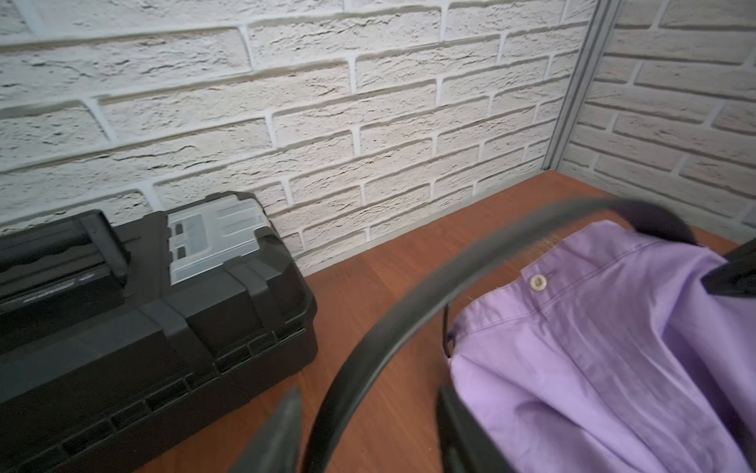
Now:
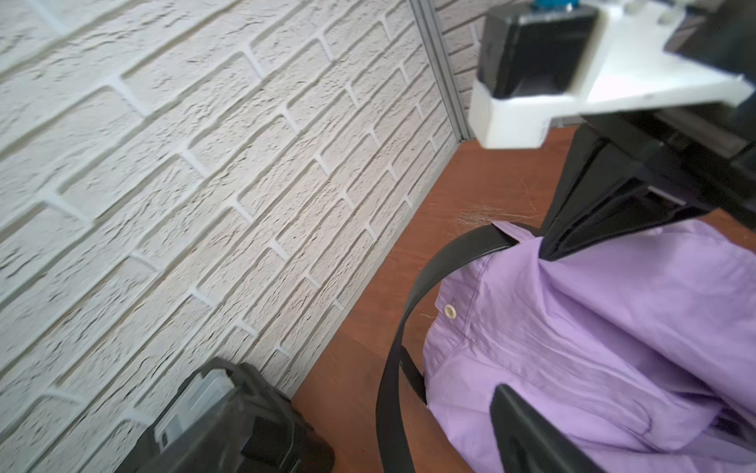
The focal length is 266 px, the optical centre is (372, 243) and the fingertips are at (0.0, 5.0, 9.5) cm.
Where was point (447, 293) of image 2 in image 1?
[549, 263]
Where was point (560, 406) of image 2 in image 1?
[609, 418]
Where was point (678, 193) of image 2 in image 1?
out of view
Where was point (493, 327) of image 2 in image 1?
[585, 314]
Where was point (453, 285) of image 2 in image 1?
[565, 257]
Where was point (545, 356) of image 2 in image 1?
[632, 365]
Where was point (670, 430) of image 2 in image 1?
out of view
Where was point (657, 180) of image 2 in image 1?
out of view
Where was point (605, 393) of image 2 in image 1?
[677, 428]
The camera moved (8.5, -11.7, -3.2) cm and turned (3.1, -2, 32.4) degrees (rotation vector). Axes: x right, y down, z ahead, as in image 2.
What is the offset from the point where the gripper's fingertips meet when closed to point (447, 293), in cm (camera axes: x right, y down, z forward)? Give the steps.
In image 1: (549, 263)
Lens distortion: small
Corrected for the turn = (549, 263) rotated by (-3.1, 2, -32.4) degrees = (548, 175)
Parallax in y = 175 − 293 = -118 px
Pixels from centre = 175 − 243 = -68 px
Depth = (focal length × move down − pixels from centre × move ahead) / parallax = (266 × (-11.7) − (-68) × (-3.2)) / (-118) = (-3112.2 − 217.6) / (-118) = -3329.8 / (-118) = 28.2 cm
Right of the camera ≈ 8.0 cm
Down from the camera ≈ 4.9 cm
Offset = (right, down, depth) − fingertips = (8.0, 4.9, 28.2) − (0.0, 5.0, 9.5) = (8.0, -0.1, 18.7) cm
Would the fingertips close on that exact spot? no
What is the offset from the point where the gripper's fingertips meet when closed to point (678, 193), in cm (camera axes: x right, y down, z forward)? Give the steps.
In image 1: out of view, so can't triangulate
Depth by eye ≈ 13.5 cm
Right of the camera ≈ 15.6 cm
Down from the camera ≈ -2.4 cm
Offset = (right, down, depth) − fingertips = (15.6, -2.4, 13.5) − (0.0, 5.0, 9.5) = (15.6, -7.4, 4.0) cm
Would the fingertips close on that exact spot? no
